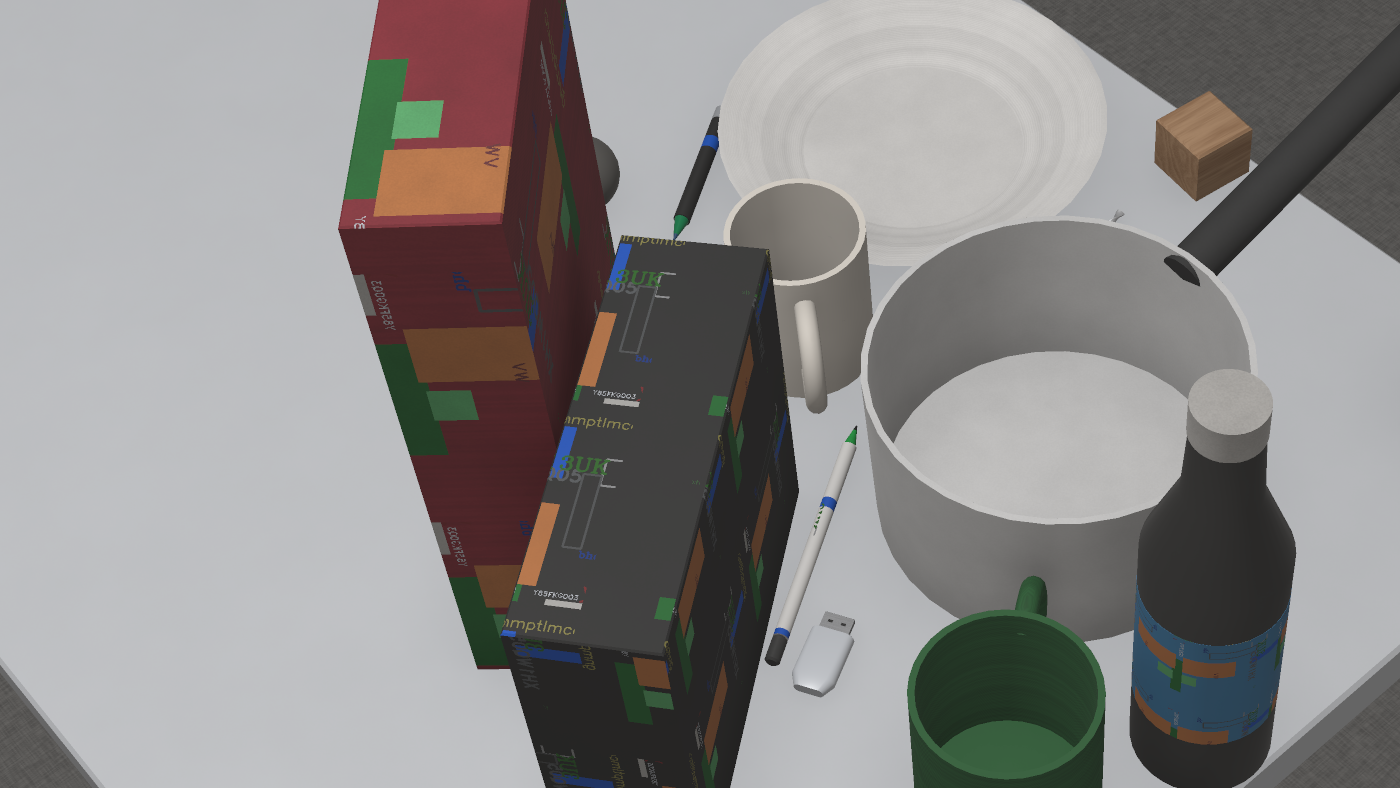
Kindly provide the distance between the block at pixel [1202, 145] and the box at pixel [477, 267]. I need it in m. 0.468 meters
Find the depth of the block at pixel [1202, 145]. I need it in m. 1.288 meters
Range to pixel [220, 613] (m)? 1.217 meters
